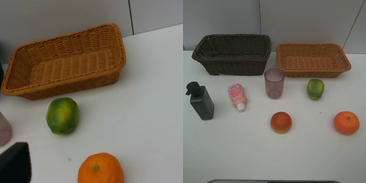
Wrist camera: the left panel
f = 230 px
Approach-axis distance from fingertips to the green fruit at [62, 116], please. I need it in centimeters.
25.8 centimeters

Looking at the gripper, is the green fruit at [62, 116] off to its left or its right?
left

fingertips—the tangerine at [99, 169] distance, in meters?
0.203 meters

